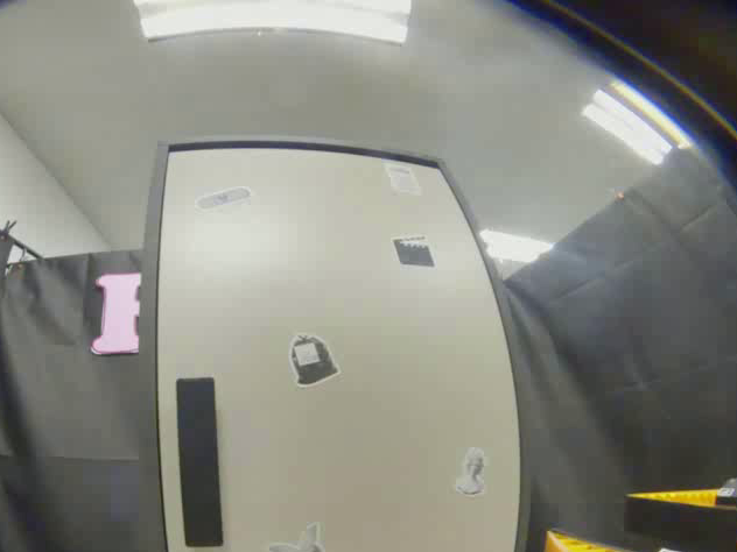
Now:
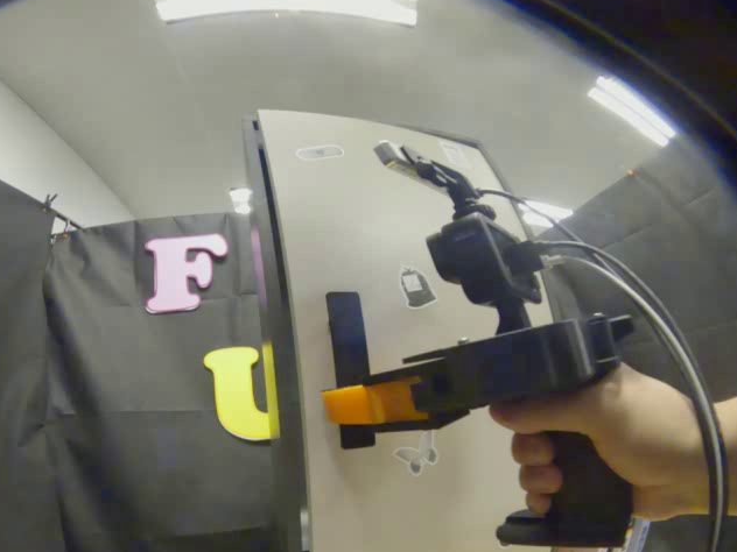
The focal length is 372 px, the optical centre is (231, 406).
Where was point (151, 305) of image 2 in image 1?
[96, 346]
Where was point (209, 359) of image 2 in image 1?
hidden
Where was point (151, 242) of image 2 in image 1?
[102, 278]
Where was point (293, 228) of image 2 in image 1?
[175, 281]
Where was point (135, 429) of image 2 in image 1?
[69, 474]
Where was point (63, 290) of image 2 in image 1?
[10, 325]
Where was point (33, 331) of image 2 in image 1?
out of view
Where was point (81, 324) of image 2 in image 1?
[24, 362]
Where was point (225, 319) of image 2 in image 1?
hidden
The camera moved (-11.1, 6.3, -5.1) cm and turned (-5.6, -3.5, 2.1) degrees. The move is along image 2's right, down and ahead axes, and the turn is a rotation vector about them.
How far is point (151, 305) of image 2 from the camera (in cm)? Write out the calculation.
In image 1: (96, 346)
Lens distortion: too large to triangulate
Depth by eye ≈ 118.2 cm
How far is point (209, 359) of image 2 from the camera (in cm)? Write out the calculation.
In image 1: hidden, so can't triangulate
Depth by eye ≈ 113.7 cm
